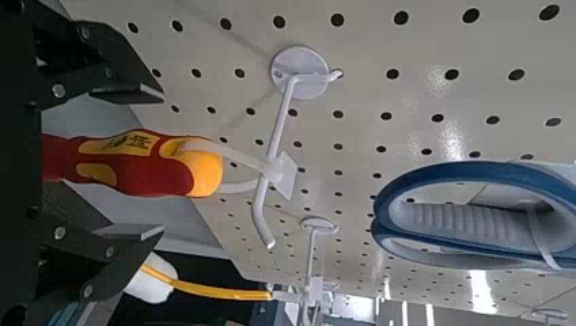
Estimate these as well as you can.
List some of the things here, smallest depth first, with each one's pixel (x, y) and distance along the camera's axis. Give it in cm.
- white metal hook: [534, 224]; 9.3 cm
- white metal hook: [266, 237]; 10.6 cm
- white metal hook: [314, 287]; 25.8 cm
- yellow handled tool: [213, 292]; 26.5 cm

